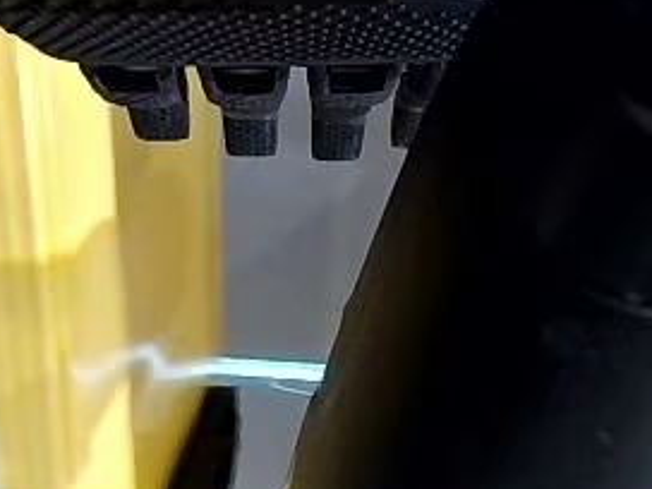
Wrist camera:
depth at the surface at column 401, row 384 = 2.7 in
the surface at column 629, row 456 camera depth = 2.4 in
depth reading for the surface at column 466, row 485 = 2.6 in
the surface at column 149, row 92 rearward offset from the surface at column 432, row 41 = 2.1 in
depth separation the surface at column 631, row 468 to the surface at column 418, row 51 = 0.9 in
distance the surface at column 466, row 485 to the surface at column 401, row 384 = 0.4 in
